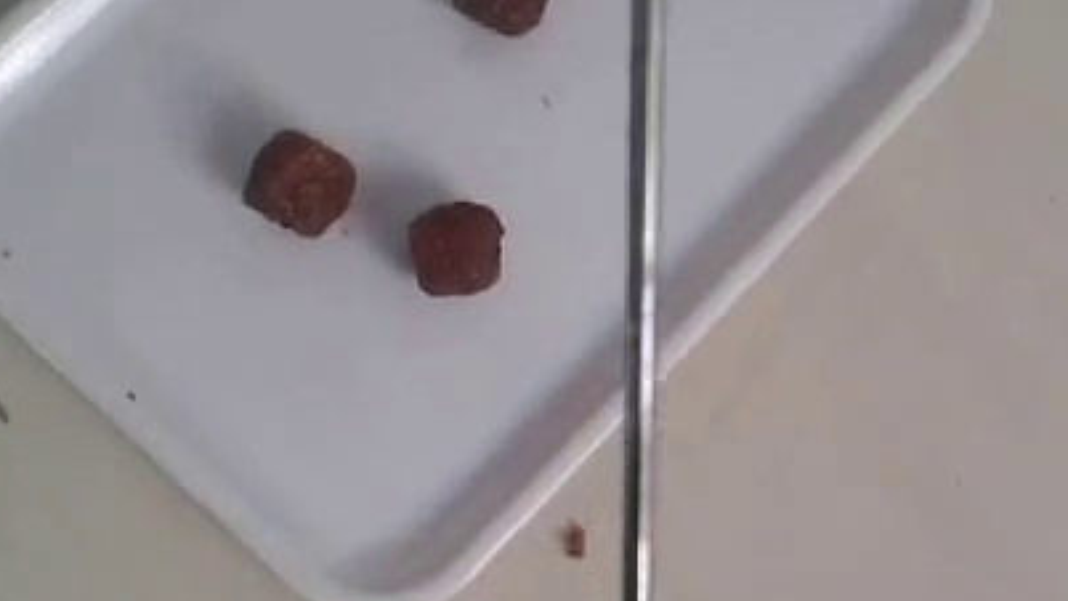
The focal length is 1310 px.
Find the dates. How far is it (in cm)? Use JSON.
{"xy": [455, 248], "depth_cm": 33.5}
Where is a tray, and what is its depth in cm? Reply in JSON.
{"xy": [120, 46], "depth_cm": 36.3}
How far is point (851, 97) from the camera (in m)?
0.37
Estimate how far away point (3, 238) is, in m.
0.35
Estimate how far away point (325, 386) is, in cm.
34.8
